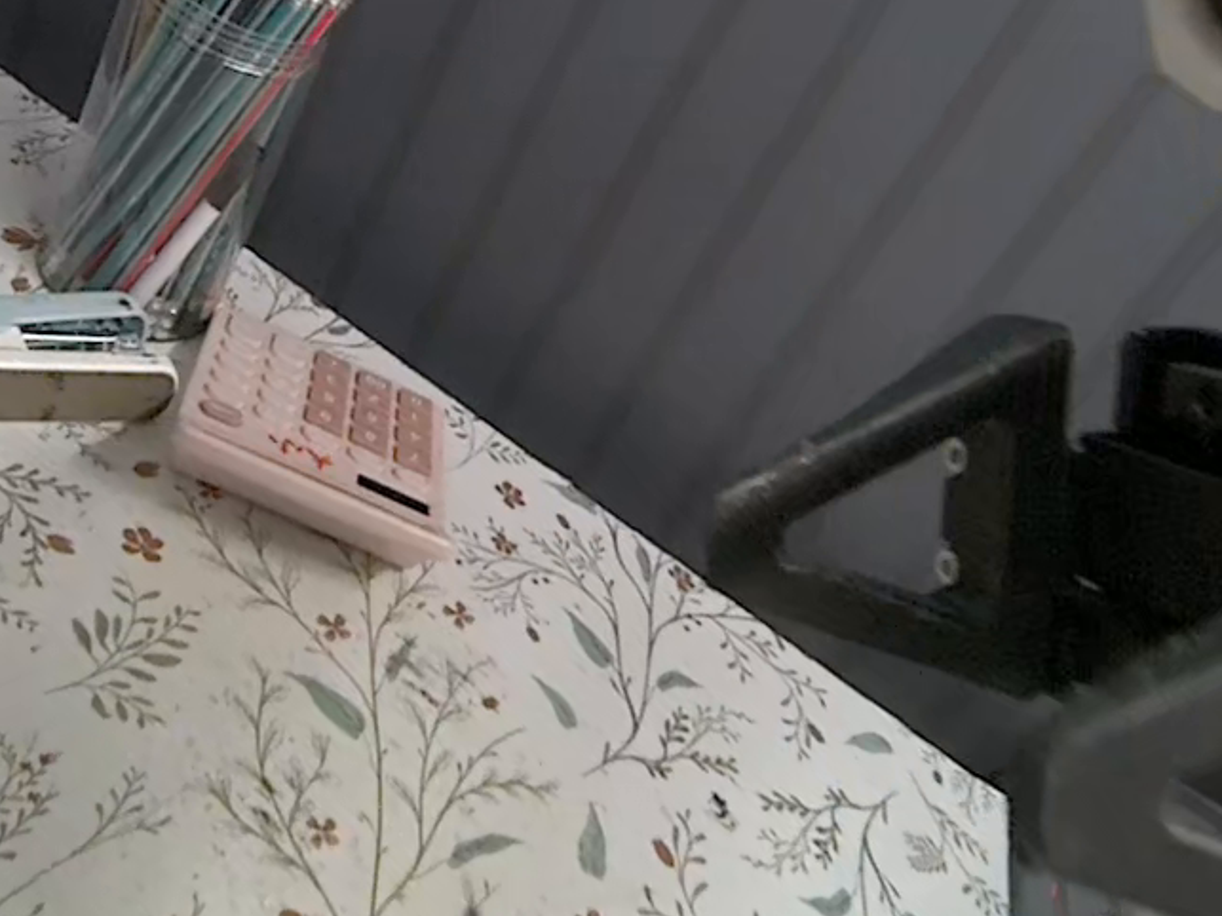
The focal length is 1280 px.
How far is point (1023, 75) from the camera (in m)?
0.565
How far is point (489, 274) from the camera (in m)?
0.692
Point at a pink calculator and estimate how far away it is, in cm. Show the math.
Position in the image: (299, 428)
Opposite edges: (190, 375), (440, 485)
Size in the image = sqrt((440 - 190)**2 + (485 - 375)**2) = 273 px
Actual size ~ 11.5 cm
Distance from the camera = focal length * actual size / size in the image = 1280 * 11.5 / 273 = 53.9 cm
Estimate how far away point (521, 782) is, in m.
0.487
